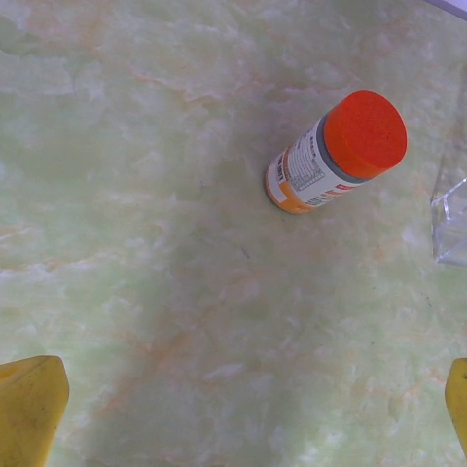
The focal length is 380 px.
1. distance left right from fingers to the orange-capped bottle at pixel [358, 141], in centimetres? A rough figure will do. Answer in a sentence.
The side-to-side move that centers the gripper on the orange-capped bottle at pixel [358, 141] is 6 centimetres right.
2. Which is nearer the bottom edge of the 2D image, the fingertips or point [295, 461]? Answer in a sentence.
Point [295, 461] is closer to the bottom edge than the fingertips.
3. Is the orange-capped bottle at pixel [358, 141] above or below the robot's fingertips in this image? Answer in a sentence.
In the image, the orange-capped bottle at pixel [358, 141] is above the robot's fingertips.
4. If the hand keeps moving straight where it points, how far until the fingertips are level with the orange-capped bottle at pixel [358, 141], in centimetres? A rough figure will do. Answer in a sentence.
In the pointing direction, the distance still to close between the jaws and the orange-capped bottle at pixel [358, 141] is 16 centimetres.
